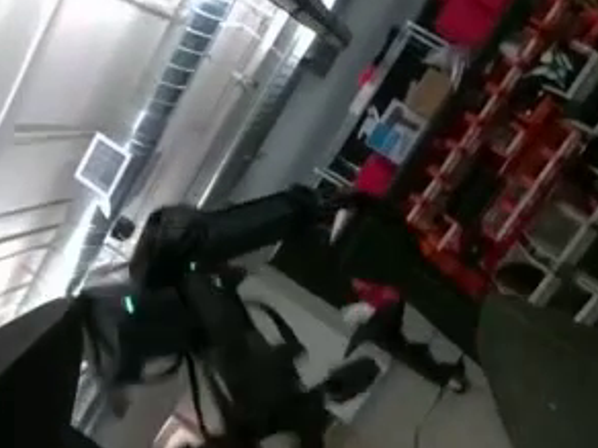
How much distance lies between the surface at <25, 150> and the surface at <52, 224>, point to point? They're about 73.9 cm apart.
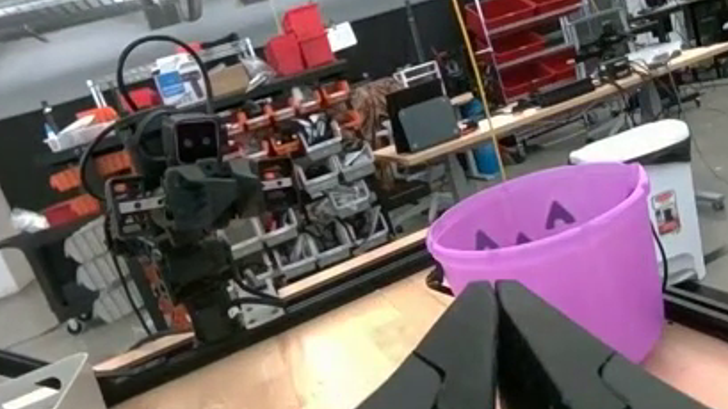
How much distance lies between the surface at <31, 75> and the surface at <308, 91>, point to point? They're about 341.3 cm apart.
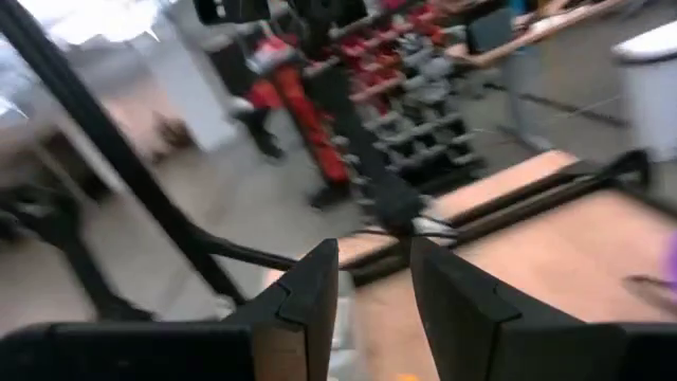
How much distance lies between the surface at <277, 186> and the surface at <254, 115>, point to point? They're about 80.5 cm apart.
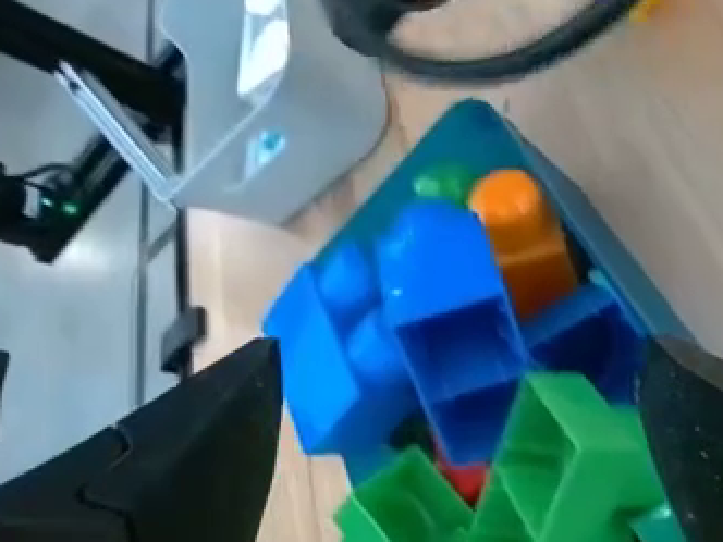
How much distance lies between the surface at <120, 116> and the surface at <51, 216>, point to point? They're about 21.6 cm apart.
